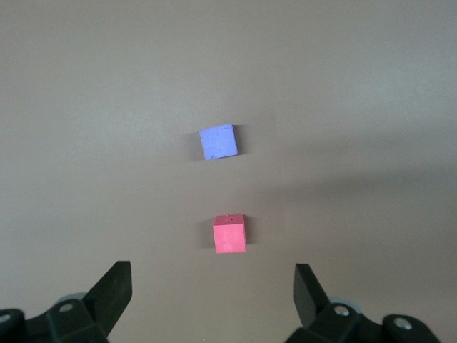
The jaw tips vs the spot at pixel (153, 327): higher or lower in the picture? higher
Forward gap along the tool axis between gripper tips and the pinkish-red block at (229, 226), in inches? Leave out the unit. 15.0
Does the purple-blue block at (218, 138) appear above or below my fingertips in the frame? above
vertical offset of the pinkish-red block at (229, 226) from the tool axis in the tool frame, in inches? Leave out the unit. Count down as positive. 3.0
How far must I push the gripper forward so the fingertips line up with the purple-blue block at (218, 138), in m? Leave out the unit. 0.366
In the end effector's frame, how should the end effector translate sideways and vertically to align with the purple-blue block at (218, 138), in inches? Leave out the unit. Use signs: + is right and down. [-0.6, -3.8]
